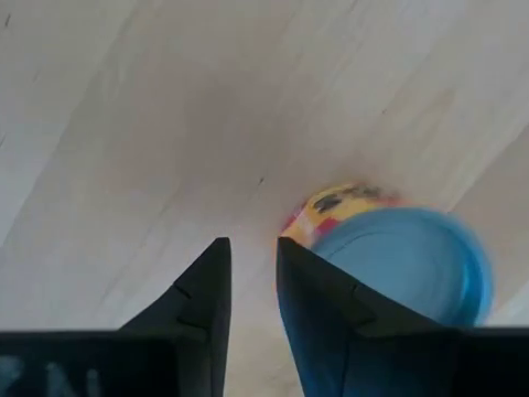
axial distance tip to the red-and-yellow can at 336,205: 2.4 cm.
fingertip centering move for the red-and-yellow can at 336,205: Right by 3.2 cm and up by 0.7 cm.
